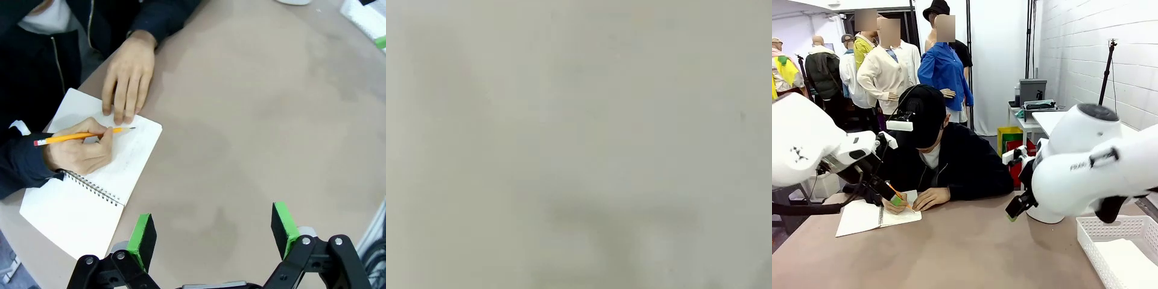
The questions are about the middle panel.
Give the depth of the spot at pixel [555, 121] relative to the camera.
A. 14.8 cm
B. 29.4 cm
B.
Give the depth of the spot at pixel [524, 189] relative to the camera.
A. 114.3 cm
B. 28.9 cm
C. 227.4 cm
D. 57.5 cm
B.
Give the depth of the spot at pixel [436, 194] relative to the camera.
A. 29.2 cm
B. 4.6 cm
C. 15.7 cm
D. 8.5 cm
A.
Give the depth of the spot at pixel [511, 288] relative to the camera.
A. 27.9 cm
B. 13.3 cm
A.
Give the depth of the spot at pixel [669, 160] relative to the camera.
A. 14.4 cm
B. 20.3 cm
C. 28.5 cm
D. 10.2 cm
C.
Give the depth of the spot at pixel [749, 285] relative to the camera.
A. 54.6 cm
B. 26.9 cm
B.
